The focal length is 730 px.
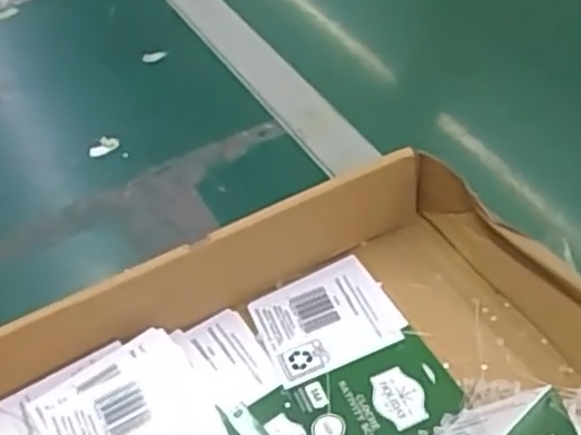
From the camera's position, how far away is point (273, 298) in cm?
43.1

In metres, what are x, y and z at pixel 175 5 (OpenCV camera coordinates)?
(-0.104, -0.196, 0.695)

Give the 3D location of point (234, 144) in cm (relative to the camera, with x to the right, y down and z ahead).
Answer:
(-3.9, -5.4, 54.5)

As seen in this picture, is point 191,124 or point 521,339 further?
point 191,124

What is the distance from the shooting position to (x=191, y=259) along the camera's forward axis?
402 mm

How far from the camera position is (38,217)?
1.717 feet

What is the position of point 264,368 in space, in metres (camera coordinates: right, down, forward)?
(-0.013, 0.082, 0.400)

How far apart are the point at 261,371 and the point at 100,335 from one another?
85 millimetres

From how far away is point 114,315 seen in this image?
39.8 centimetres

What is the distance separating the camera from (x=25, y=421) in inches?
14.89

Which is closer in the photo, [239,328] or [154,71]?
[239,328]

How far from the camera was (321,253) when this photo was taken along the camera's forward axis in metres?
0.448

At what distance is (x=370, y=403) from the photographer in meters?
0.375

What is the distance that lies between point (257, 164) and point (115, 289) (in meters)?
0.168

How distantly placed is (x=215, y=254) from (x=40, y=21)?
39.6 cm

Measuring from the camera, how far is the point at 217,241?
1.330 feet

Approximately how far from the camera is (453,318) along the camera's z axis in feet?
1.332

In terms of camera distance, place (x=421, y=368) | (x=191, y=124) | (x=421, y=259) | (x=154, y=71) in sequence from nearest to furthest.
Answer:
(x=421, y=368), (x=421, y=259), (x=191, y=124), (x=154, y=71)

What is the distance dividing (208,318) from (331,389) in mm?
88

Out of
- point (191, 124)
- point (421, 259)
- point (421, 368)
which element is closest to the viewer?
point (421, 368)

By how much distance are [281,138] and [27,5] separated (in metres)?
0.319

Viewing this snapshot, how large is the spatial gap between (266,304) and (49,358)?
0.116 m
